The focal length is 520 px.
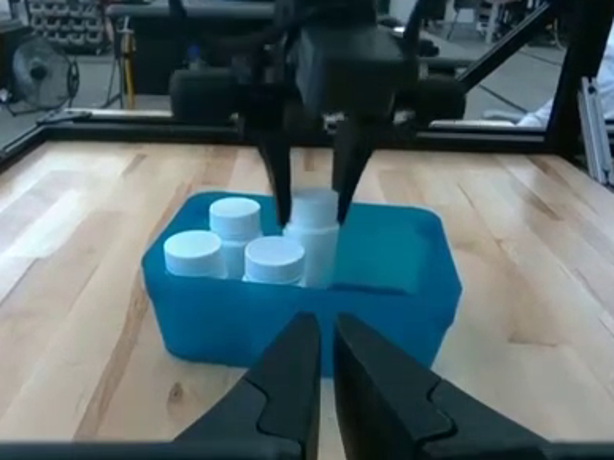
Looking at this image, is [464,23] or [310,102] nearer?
[310,102]

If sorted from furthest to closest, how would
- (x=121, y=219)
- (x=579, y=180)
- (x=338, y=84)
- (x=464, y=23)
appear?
(x=464, y=23) > (x=579, y=180) > (x=121, y=219) > (x=338, y=84)

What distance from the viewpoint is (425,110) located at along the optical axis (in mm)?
335

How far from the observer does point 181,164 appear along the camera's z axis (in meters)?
0.68

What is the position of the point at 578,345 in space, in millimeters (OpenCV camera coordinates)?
(197, 84, 380)

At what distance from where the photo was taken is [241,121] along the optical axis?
31.9 cm

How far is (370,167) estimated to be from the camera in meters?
0.73

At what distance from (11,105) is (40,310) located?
11.936ft

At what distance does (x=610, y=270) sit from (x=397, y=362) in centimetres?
48.6

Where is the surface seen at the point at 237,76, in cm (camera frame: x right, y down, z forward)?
(-4.3, -9.4, 31.8)

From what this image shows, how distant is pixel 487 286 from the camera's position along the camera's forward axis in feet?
1.46

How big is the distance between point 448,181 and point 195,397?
0.48 meters

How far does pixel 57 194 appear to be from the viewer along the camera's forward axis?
0.58 meters

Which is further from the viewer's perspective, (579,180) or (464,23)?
(464,23)

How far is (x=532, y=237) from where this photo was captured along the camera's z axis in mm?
543

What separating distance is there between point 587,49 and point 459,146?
21.6cm

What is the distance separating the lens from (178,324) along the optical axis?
1.056ft

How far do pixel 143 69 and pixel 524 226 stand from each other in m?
1.01

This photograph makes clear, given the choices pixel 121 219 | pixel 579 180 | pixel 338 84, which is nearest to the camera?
pixel 338 84

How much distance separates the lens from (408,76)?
268 mm

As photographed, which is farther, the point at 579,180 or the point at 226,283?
the point at 579,180

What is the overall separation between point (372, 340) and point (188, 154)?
0.66m

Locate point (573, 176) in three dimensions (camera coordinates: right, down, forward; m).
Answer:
(0.367, -0.073, 0.729)
